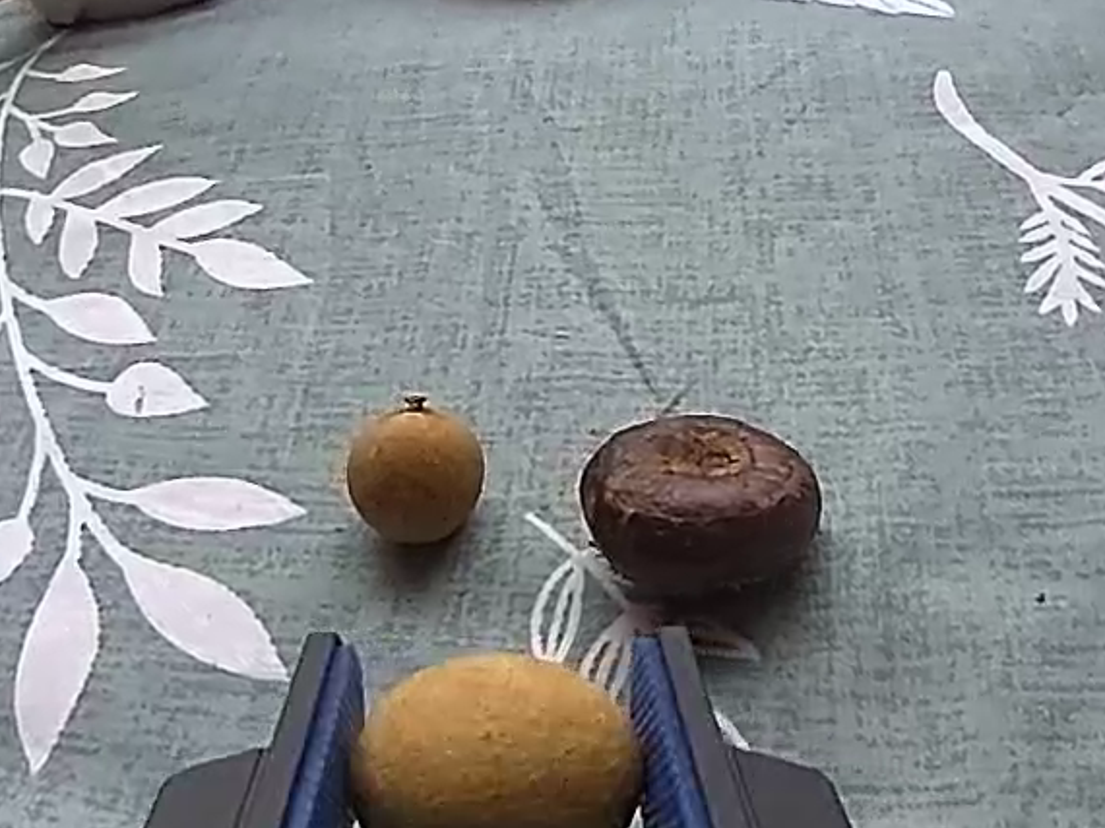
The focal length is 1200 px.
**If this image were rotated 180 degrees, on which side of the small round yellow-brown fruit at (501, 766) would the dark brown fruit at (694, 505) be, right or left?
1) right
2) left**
2

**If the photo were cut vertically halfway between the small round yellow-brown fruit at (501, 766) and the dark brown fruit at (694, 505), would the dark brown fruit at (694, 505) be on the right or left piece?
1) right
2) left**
1

